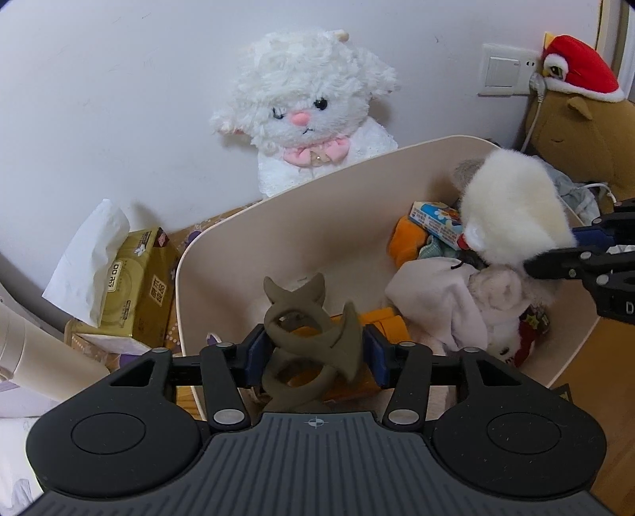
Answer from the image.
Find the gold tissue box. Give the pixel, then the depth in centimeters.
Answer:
135,286, 25.6 centimetres
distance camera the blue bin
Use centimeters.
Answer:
not in this picture
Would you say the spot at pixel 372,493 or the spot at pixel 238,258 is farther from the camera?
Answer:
spot at pixel 238,258
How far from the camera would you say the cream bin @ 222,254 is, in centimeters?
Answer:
22.2
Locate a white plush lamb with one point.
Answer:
306,107
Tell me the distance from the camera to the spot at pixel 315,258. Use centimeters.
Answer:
27.7
